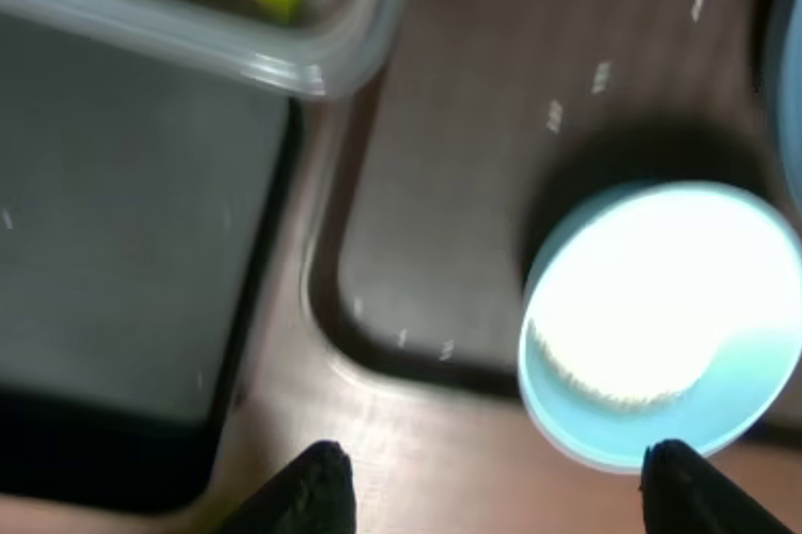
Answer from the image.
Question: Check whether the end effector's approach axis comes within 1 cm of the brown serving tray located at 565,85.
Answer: No

